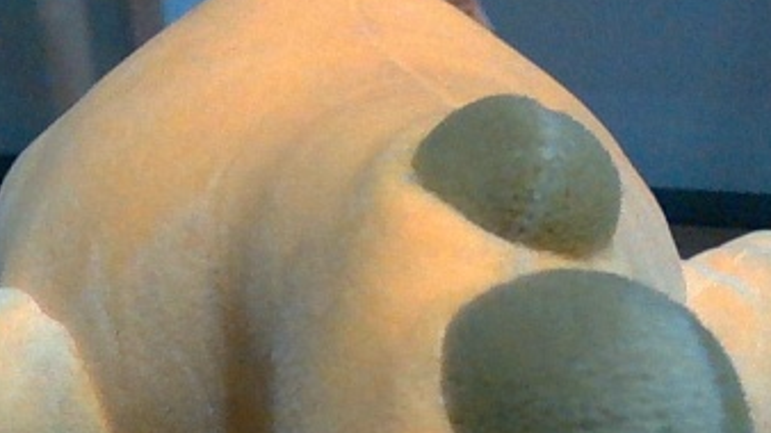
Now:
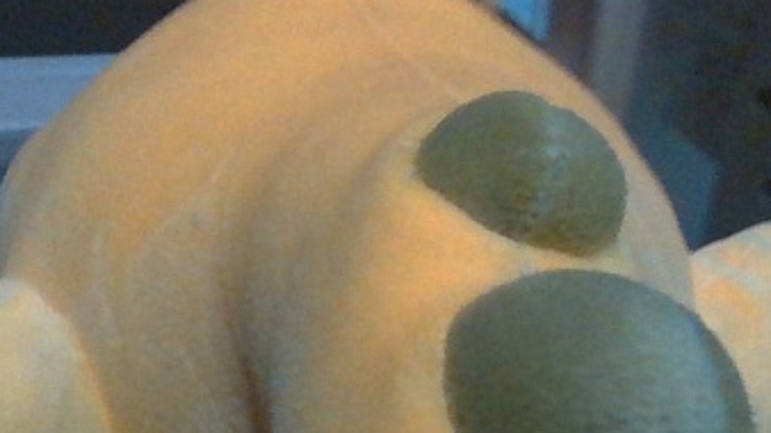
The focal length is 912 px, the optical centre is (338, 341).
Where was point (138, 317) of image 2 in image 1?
[134, 323]
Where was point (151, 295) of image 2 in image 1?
[147, 301]
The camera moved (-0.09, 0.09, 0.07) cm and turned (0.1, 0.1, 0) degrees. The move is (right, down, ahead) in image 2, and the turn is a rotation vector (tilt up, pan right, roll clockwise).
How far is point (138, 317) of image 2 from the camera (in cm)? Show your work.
Same point in image 1: (134, 323)
Lens distortion: small
Without the rotation = (134, 323) rotated by (-0.1, -0.1, 0) degrees = (132, 325)
Disparity in y = 325 - 317 = 8 px, too small to triangulate
Depth by eye: about 11.9 cm
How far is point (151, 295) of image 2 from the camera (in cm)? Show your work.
Same point in image 1: (147, 301)
Lens distortion: small
Without the rotation = (147, 301) rotated by (-0.1, -0.1, 0) degrees = (145, 303)
Disparity in y = 303 - 295 = 8 px, too small to triangulate
Depth by eye: about 11.7 cm
